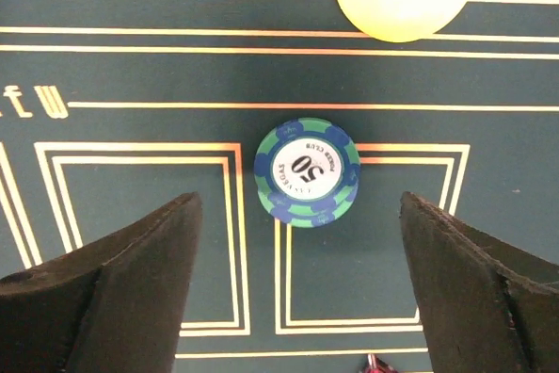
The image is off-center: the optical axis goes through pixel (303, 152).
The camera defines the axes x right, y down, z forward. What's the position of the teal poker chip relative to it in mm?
[2, 5, 153]
